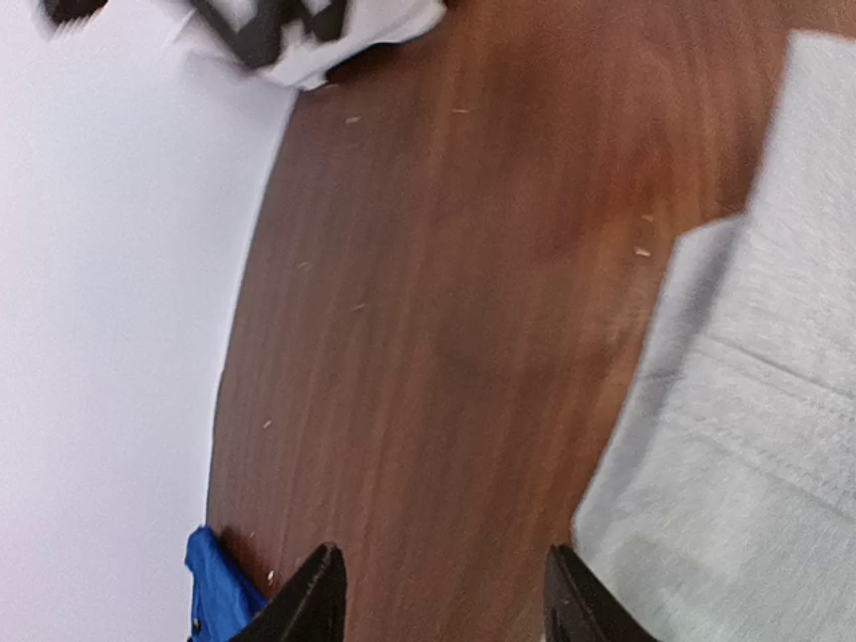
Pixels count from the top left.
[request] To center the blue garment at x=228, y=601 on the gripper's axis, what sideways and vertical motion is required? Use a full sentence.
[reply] Move the gripper 20.5 cm to the left and 28.8 cm down.
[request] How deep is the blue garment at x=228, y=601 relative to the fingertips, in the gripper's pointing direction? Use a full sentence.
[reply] The gripper's remaining advance to be level with the blue garment at x=228, y=601 is 14.6 cm.
